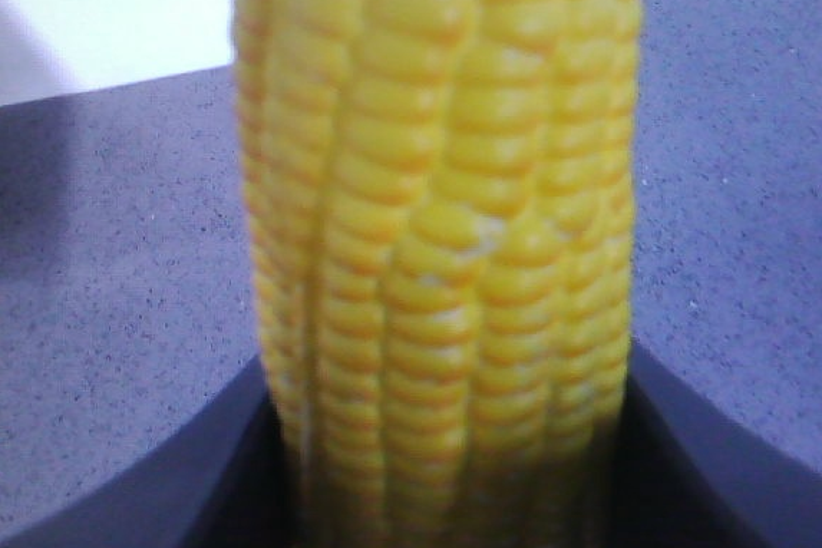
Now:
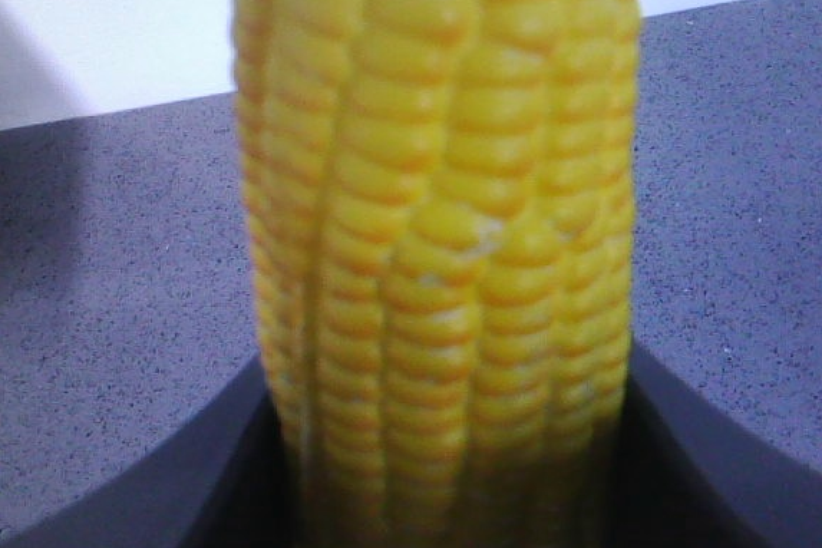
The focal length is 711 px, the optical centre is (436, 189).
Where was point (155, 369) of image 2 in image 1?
[141, 334]
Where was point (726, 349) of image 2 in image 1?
[693, 303]
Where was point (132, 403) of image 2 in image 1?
[120, 368]
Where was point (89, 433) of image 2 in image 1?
[77, 397]
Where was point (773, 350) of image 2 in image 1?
[738, 304]
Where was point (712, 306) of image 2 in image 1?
[679, 263]
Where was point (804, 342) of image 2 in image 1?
[766, 294]
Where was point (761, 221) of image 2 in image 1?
[726, 181]
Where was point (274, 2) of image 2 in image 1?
moved
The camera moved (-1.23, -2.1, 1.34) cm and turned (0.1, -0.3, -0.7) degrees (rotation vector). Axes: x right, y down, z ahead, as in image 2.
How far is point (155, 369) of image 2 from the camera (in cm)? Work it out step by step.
In image 1: (141, 334)
Lens distortion: small
Without the rotation = (141, 334) rotated by (-0.1, 0.3, 0.7) degrees = (143, 331)
Parallax in y = 331 − 369 = -38 px
Pixels from centre = 331 − 189 = 142 px
Depth = (focal length × move down − pixels from centre × move ahead) ÷ parallax = (711 × (-2.1) − 142 × 1.34) ÷ (-38) = (-1493.1 − 190.28) ÷ (-38) = -1683.38 ÷ (-38) = 44.3 cm
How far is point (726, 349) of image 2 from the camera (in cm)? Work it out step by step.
In image 1: (693, 303)
Lens distortion: small
Without the rotation = (693, 303) rotated by (-0.1, 0.3, 0.7) degrees = (696, 308)
Parallax in y = 308 − 349 = -41 px
Pixels from centre = 308 − 189 = 119 px
Depth = (focal length × move down − pixels from centre × move ahead) ÷ parallax = (711 × (-2.1) − 119 × 1.34) ÷ (-41) = (-1493.1 − 159.46) ÷ (-41) = -1652.56 ÷ (-41) = 40.3 cm
